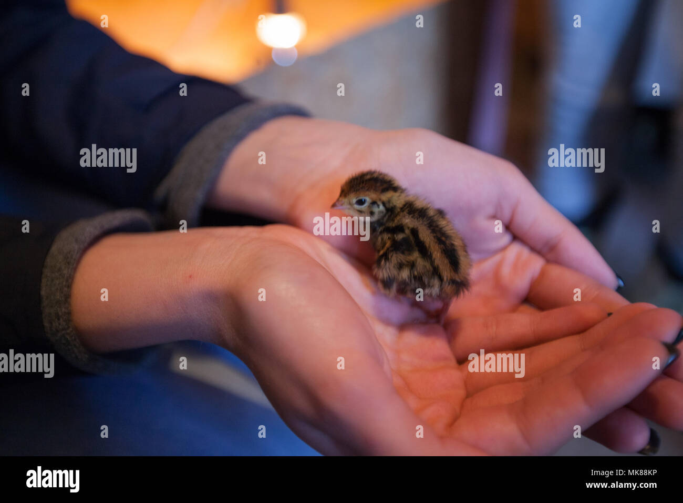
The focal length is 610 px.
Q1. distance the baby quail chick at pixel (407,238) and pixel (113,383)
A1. around 5.4 inches

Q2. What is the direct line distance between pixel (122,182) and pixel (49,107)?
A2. around 2.0 inches

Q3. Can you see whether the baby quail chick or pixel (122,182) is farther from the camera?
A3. pixel (122,182)

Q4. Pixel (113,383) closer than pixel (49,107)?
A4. yes

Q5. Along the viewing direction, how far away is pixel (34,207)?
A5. around 11.9 inches

